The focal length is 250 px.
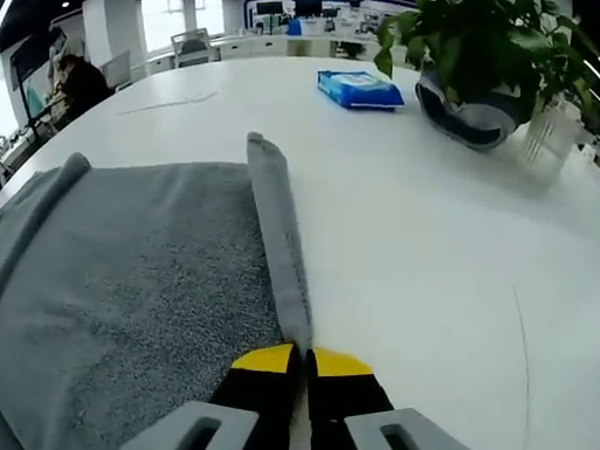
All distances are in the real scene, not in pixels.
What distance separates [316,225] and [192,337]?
0.374 ft

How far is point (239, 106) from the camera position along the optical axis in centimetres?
37.5

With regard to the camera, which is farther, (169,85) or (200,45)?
(200,45)

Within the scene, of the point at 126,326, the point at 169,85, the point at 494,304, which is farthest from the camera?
the point at 169,85

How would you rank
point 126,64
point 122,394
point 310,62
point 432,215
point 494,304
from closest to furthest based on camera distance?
point 122,394 → point 494,304 → point 432,215 → point 310,62 → point 126,64

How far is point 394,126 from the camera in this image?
1.028 feet

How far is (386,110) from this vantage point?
0.361 meters

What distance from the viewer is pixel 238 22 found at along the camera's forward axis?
435.9 centimetres

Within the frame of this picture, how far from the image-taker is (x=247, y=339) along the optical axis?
0.109 meters

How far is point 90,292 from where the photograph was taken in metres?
0.115

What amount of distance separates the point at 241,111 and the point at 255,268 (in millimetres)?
309

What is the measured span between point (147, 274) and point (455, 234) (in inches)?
8.85

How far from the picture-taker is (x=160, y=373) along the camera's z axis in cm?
9.0

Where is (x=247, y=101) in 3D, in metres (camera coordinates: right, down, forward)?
(-0.094, -0.224, 0.398)

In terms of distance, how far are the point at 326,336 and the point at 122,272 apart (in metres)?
0.134

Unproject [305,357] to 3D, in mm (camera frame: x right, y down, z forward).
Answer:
(3, 61, 103)

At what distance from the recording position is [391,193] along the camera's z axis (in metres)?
0.206

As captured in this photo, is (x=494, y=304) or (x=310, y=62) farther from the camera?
(x=310, y=62)

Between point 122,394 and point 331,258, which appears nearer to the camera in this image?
point 122,394

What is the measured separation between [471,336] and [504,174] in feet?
0.819

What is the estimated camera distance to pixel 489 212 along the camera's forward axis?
19.0 centimetres

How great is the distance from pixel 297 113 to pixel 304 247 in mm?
249

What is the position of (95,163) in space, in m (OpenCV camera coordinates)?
(-0.325, -0.101, 0.283)
